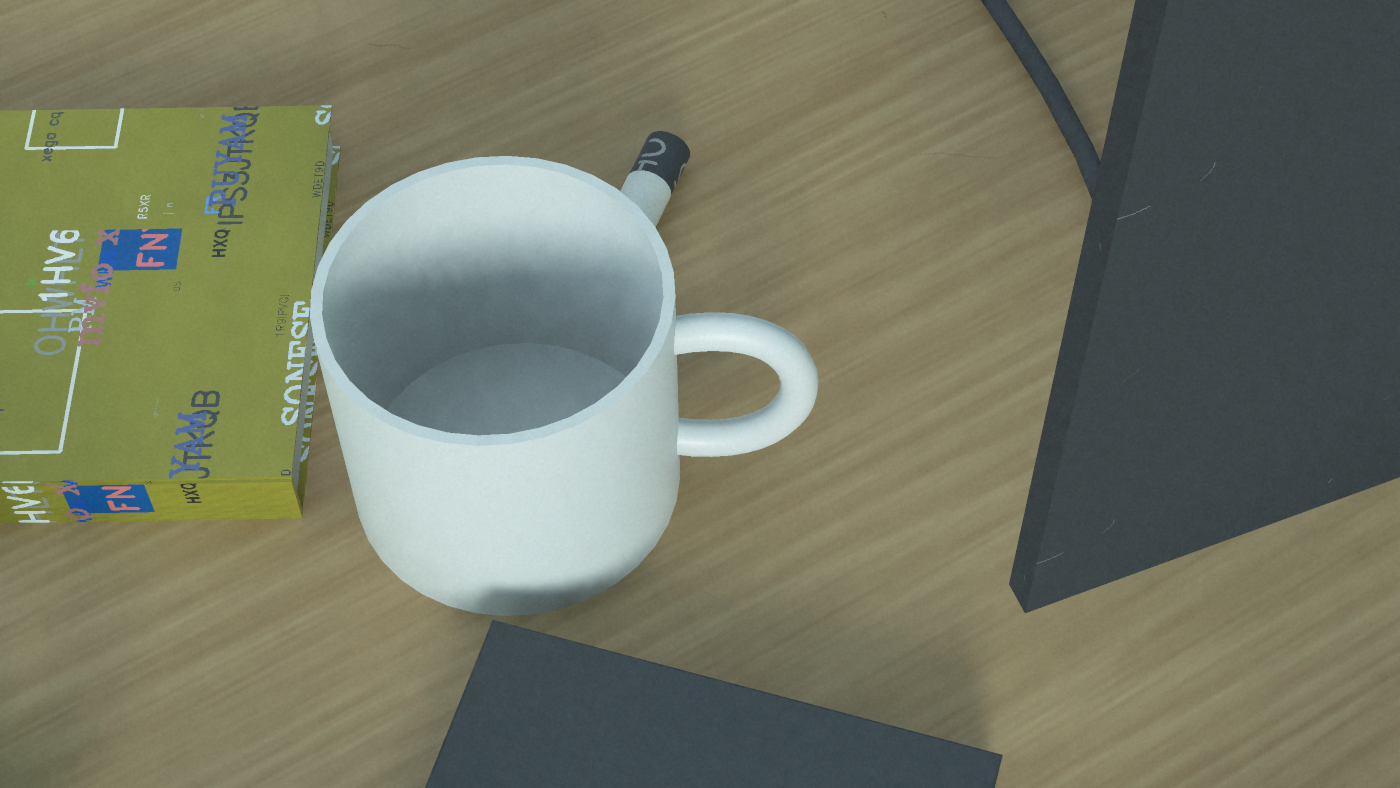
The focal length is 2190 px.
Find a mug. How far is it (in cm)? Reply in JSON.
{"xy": [513, 349], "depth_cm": 62.8}
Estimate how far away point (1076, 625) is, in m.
0.580
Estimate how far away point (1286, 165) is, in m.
0.379
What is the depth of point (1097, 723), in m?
0.563
